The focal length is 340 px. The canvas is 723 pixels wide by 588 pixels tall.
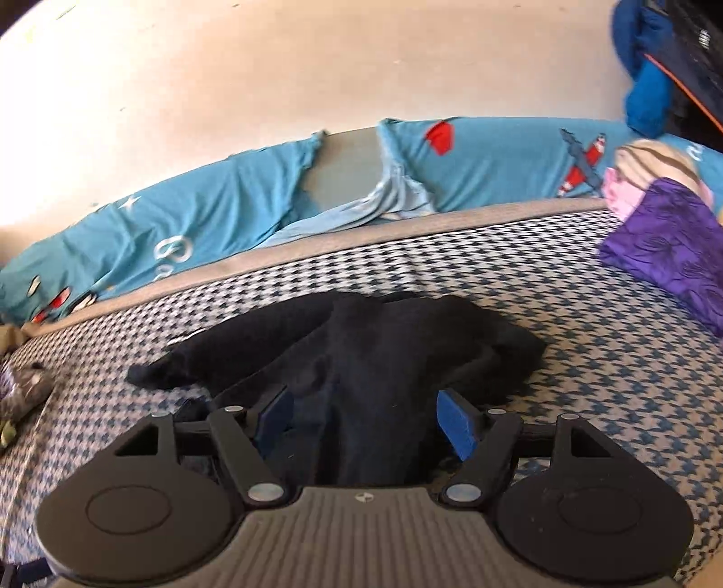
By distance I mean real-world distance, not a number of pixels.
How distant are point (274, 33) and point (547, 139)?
1.708 feet

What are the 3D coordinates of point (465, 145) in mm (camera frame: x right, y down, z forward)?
(167, -277, 485)

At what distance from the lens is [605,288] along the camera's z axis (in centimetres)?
32.0

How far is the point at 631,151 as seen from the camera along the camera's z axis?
0.416 m

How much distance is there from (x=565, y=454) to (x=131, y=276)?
0.628m

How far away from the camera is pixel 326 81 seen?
47.5 centimetres

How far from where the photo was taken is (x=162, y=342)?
1.242 ft

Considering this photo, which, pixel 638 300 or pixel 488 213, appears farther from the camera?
pixel 488 213

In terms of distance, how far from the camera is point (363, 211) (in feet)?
1.594

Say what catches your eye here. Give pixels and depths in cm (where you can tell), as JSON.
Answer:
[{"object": "cream wall", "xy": [226, 90], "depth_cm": 45.5}, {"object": "purple floral cloth", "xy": [669, 253]}]

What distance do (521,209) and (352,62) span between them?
0.384 metres

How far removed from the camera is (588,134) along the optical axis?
485 millimetres

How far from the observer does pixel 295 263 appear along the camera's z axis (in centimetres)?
47.4

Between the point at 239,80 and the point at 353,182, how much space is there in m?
0.286

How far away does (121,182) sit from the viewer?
19.53 inches

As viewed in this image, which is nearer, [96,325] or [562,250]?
[562,250]

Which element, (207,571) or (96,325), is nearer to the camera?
(207,571)

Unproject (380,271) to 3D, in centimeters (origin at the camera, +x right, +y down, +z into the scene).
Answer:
(2.1, -5.4, 41.8)
